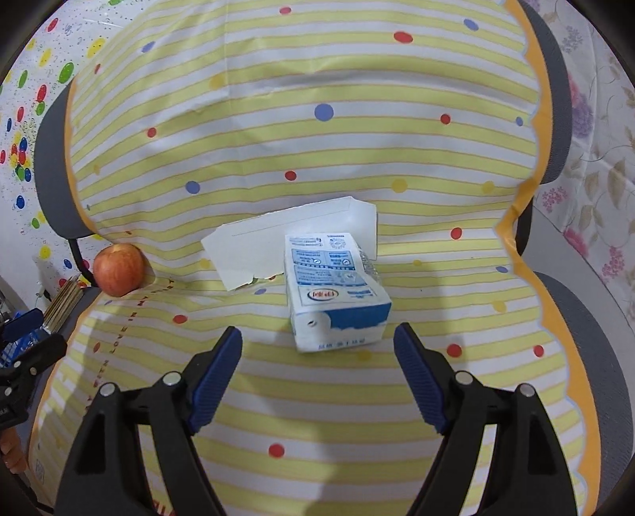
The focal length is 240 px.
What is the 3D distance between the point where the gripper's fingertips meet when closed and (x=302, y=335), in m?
0.028

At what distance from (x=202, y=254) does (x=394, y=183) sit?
0.216 meters

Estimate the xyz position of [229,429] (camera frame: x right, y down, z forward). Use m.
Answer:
(-0.056, 0.103, 0.124)

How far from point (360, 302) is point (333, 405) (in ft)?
0.228

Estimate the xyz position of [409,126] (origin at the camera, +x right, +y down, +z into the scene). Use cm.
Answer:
(7.4, -11.4, 16.3)

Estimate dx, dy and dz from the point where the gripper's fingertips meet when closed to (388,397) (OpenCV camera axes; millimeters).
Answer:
(46, 48, 10)

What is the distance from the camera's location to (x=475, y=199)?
0.198 m

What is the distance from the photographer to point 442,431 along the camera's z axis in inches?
2.23

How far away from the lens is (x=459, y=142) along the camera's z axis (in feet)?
0.535

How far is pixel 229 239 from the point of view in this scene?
0.219 m

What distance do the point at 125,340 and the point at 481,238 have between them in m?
0.407

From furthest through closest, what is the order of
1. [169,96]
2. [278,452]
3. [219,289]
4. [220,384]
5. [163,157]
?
[219,289], [163,157], [169,96], [278,452], [220,384]

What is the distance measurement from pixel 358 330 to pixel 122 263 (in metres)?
0.296

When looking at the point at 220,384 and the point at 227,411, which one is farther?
the point at 227,411

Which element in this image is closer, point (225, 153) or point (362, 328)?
point (362, 328)

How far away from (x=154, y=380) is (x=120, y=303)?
6.32 inches

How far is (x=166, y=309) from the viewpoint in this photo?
0.224 metres

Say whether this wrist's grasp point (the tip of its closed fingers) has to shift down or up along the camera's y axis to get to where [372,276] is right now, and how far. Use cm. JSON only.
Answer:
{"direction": "up", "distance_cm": 3.0}

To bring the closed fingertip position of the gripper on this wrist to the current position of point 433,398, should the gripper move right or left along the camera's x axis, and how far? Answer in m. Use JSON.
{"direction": "right", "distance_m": 0.038}

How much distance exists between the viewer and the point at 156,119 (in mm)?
153

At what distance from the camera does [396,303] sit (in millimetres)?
201

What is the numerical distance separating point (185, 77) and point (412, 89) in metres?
0.186

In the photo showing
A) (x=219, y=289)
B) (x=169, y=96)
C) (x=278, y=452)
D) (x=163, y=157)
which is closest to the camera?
(x=278, y=452)

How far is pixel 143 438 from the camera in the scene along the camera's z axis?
0.110 m

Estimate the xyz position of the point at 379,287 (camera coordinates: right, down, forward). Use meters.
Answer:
(0.045, 0.014, 0.171)

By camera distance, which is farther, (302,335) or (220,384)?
(302,335)

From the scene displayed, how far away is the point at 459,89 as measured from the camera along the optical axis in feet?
0.438
